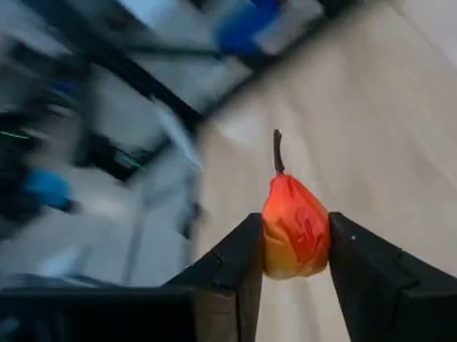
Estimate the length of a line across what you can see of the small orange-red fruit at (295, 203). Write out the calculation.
Physical size: about 1.9 cm
Edges: (263, 205), (320, 203)
Size in pixels = sqrt((320 - 263)^2 + (205 - 203)^2) = 57 px
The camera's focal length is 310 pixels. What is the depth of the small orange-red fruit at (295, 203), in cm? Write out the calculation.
Depth = focal length * physical size / size in pixels = 310 * 1.9 / 57 = 10.3 cm
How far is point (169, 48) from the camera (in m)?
0.566
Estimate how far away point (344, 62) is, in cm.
47.9
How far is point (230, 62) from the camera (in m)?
0.661
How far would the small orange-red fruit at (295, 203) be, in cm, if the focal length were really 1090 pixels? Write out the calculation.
Depth = focal length * physical size / size in pixels = 1090 * 1.9 / 57 = 36.3 cm
